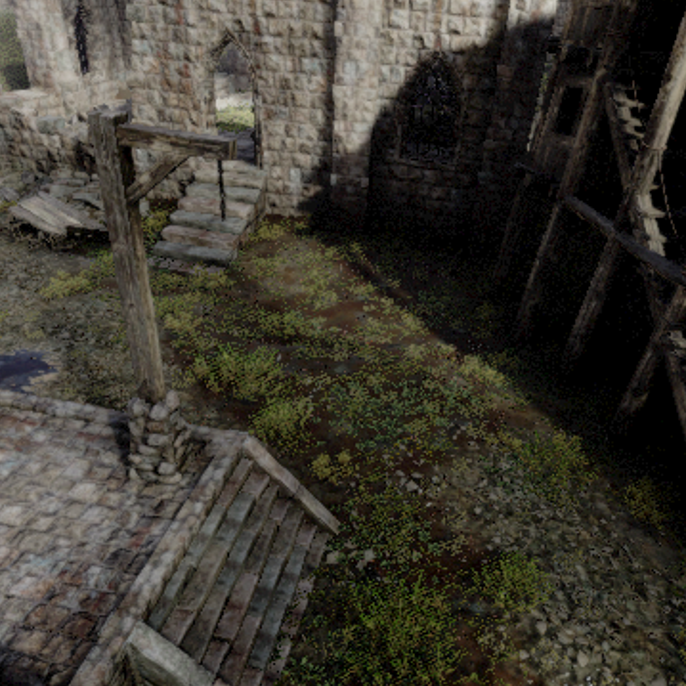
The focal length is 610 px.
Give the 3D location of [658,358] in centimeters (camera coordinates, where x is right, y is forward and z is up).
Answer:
(618, 1179, -35)

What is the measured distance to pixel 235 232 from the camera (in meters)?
21.1

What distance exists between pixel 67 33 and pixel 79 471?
86.4 ft

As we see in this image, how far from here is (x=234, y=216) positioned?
21.6 meters

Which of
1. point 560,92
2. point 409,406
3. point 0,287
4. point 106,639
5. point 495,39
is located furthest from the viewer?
point 495,39

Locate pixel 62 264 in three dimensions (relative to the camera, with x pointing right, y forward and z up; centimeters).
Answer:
(-844, 1948, 218)

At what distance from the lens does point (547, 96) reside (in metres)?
16.1

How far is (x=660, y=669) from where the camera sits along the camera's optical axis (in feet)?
26.4

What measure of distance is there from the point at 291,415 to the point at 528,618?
6211mm

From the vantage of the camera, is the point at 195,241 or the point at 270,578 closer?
the point at 270,578

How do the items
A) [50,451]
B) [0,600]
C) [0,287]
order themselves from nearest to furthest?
[0,600] → [50,451] → [0,287]

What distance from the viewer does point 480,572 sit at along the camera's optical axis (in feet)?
31.3

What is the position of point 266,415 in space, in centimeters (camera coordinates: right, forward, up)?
(-162, 1312, -163)

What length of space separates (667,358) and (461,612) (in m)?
6.38

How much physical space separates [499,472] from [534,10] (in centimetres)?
1383

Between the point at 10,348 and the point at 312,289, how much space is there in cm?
850

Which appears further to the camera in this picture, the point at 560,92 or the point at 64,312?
the point at 64,312

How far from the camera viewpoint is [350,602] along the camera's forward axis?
889cm

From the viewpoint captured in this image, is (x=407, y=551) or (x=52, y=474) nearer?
(x=52, y=474)

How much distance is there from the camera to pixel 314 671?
778 centimetres

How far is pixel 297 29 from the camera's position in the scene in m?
20.8

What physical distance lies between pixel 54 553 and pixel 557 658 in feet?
22.8

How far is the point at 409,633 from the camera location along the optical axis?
784cm
